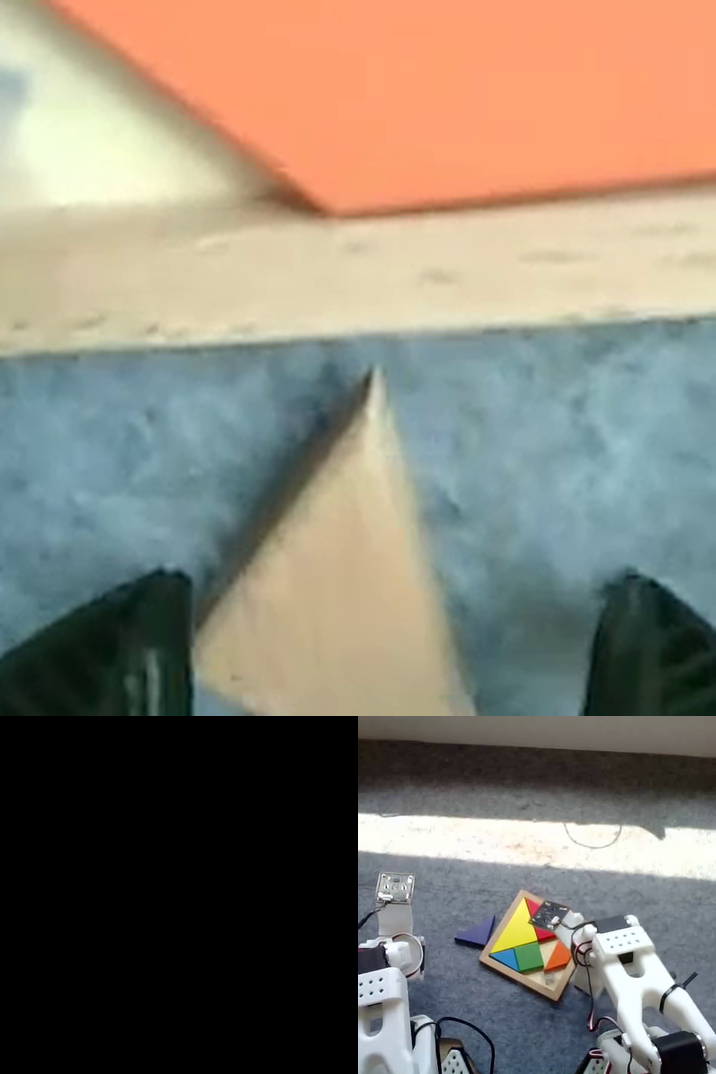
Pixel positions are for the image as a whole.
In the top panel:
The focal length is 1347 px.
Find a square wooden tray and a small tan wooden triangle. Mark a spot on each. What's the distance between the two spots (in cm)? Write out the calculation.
Square wooden tray: pixel (483, 268), depth ≈ 10.0 cm
Small tan wooden triangle: pixel (349, 639), depth ≈ 12.0 cm
Difference in the image plane ≈ 3.3 cm
Depth difference = 12.0 - 10.0 = 2.0 cm
Total distance = √(difference in the image plane² + depth difference²) = √(3.3² + 2.0²) = 3.9 cm
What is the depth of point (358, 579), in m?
0.117
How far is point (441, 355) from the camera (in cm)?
11.3
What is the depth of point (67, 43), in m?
0.101
